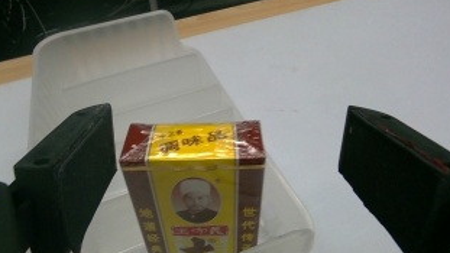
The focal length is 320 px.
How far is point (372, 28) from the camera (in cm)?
41.8
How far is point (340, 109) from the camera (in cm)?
31.4
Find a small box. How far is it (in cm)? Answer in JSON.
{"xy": [193, 164], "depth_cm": 12.7}
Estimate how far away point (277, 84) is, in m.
0.35
